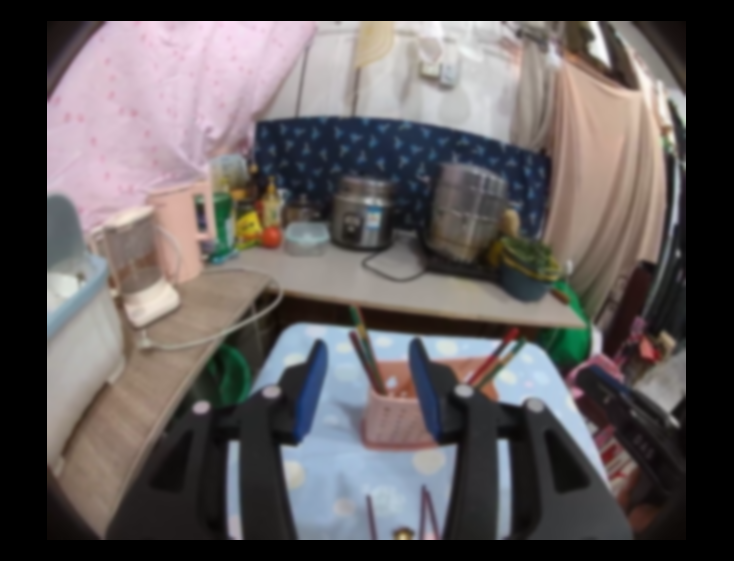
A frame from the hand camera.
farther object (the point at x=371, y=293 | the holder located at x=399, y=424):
point at x=371, y=293
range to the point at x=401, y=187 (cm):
103.8
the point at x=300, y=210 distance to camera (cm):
95.3
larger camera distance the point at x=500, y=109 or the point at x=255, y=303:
point at x=500, y=109
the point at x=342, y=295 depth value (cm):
61.8
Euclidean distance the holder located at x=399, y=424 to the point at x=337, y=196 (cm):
74.2
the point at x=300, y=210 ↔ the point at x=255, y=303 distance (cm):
46.1
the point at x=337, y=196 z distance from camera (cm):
82.2
